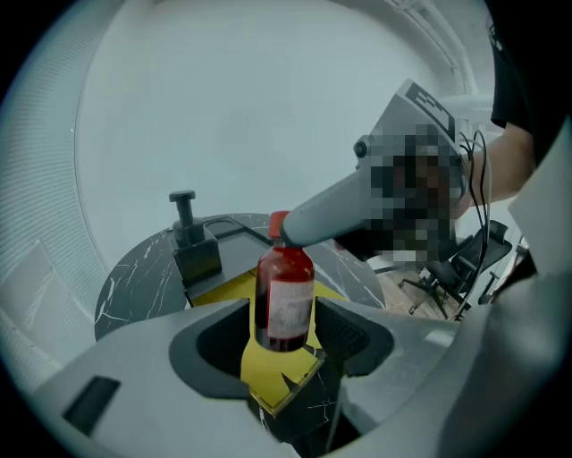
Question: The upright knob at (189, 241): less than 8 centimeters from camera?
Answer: No.

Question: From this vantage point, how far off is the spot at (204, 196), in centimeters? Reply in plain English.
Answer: From the viewpoint of this photo, the spot at (204, 196) is 67.5 centimeters away.

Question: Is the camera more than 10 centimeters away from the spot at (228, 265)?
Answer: Yes.

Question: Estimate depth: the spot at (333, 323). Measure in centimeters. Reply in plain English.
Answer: The range from the camera to the spot at (333, 323) is 5.5 centimeters.

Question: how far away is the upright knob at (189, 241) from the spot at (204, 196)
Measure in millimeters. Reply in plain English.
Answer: The distance separating the spot at (204, 196) and the upright knob at (189, 241) is roughly 627 millimeters.

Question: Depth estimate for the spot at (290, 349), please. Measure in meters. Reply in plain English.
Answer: The camera is separated from the spot at (290, 349) by 0.081 meters.

